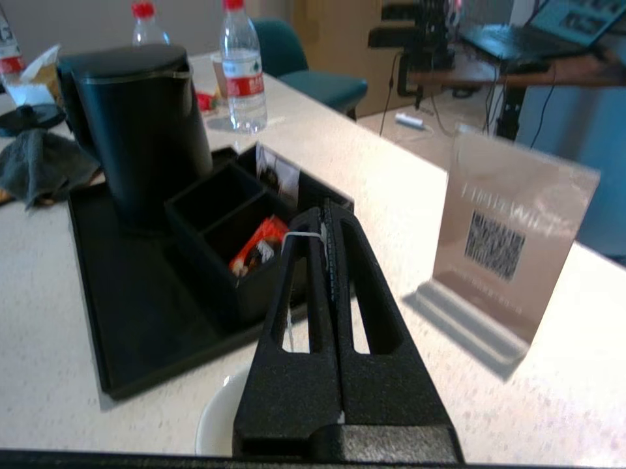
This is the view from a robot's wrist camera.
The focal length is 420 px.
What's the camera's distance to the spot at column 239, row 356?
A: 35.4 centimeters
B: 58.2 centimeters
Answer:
A
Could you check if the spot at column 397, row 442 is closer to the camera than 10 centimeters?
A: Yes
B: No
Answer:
A
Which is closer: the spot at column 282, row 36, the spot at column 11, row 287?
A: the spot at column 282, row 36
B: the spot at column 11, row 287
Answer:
B
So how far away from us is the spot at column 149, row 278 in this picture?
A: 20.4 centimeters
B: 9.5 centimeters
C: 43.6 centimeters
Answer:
C
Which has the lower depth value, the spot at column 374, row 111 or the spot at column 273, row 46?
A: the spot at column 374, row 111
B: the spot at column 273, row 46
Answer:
B
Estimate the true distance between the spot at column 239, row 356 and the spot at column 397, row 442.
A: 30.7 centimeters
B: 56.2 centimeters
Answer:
A
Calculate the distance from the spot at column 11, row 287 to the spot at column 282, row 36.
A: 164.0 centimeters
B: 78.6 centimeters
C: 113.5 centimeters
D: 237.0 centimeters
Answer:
A
